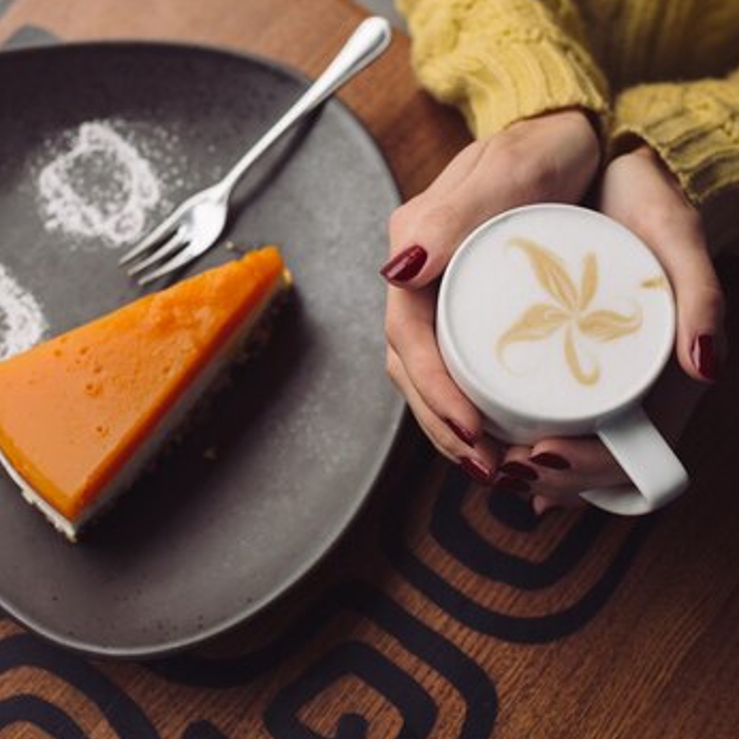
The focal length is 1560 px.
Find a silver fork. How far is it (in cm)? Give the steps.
Location: (214, 197)
Endpoints: (133, 276), (385, 22)
Size in pixels = √((385 − 133)² + (276 − 22)²) = 358 px
Physical size ≈ 14.8 cm
Depth = focal length × physical size ÷ size in pixels = 1560 × 14.8 ÷ 358 = 64.5 cm
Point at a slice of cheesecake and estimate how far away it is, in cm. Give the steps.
Location: (118, 385)
Endpoints: (7, 470), (280, 261)
Size in pixels = √((280 − 7)² + (470 − 261)²) = 344 px
Physical size ≈ 13.4 cm
Depth = focal length × physical size ÷ size in pixels = 1560 × 13.4 ÷ 344 = 60.8 cm
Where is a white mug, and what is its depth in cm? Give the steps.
Location: (564, 340)
Endpoints: (496, 218), (658, 507)
Size in pixels = √((658 − 496)² + (507 − 218)²) = 331 px
Physical size ≈ 11.0 cm
Depth = focal length × physical size ÷ size in pixels = 1560 × 11.0 ÷ 331 = 51.8 cm
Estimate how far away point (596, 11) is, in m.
0.683
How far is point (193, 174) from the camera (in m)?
0.657
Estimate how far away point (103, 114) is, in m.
0.668
